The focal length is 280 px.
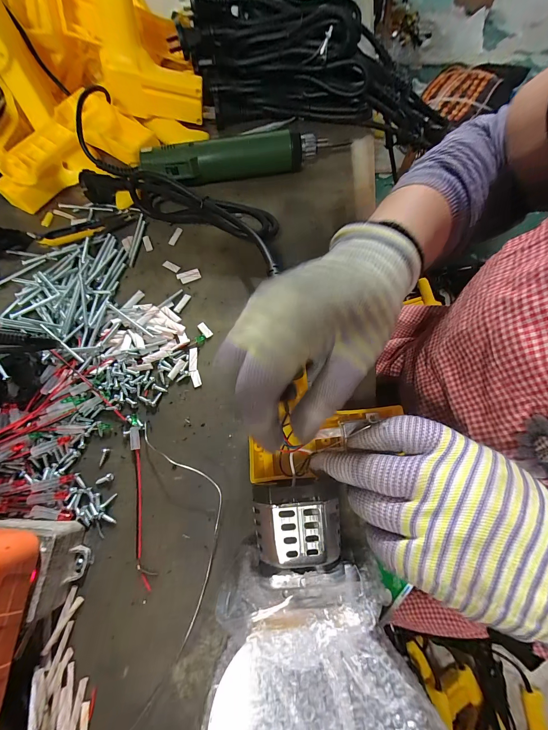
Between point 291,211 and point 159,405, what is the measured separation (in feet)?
0.87

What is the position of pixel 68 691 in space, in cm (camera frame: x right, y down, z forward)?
(-13.3, 21.1, 18.0)

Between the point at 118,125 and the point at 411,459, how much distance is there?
0.47 meters

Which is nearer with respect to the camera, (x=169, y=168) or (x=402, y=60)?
(x=169, y=168)

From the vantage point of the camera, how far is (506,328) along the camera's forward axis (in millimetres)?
168

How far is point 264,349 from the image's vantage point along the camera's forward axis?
13.3 centimetres

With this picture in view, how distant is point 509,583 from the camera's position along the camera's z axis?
4.85 inches

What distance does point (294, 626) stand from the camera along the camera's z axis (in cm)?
16.1

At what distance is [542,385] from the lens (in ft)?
0.49

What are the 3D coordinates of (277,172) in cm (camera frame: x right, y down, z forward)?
(0.4, -23.8, 34.6)

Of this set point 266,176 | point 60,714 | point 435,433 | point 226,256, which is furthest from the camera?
point 266,176

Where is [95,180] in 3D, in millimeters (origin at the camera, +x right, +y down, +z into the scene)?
(-198, -206, 310)

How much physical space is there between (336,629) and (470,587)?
0.08 meters

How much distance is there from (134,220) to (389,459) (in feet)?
1.18

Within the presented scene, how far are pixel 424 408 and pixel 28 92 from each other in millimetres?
525

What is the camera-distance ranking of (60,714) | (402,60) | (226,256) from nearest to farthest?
(60,714) < (226,256) < (402,60)

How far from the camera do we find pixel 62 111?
329 millimetres

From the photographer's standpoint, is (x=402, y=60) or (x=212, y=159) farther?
(x=402, y=60)

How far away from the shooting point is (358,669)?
0.508 ft

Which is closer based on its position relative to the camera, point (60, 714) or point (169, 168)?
point (60, 714)

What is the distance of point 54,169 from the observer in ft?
1.06

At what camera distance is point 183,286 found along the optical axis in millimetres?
294

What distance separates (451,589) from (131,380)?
0.865 ft
